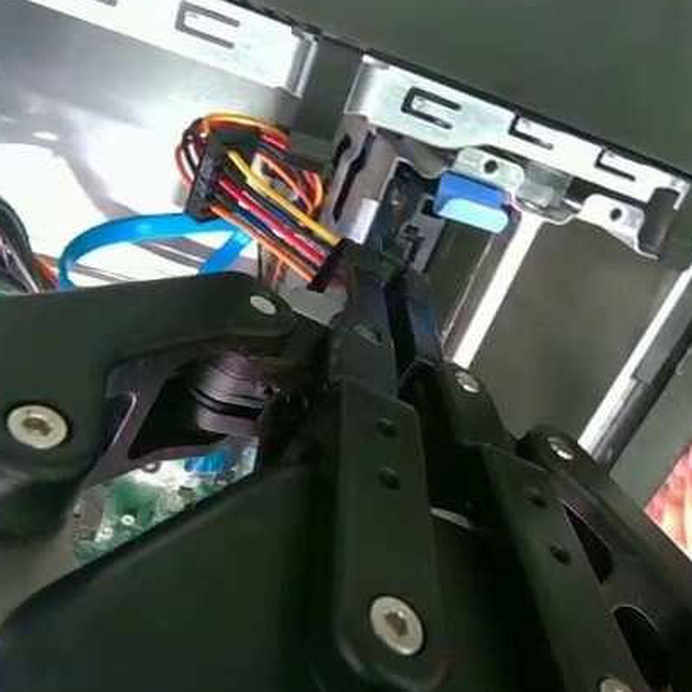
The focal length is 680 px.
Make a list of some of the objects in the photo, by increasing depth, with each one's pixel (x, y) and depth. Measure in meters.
blue plastic latch: [459, 198]; 0.157 m
multicolored wire bundle: [276, 203]; 0.162 m
blue flat cable: [169, 225]; 0.196 m
blue flat cable: [234, 246]; 0.250 m

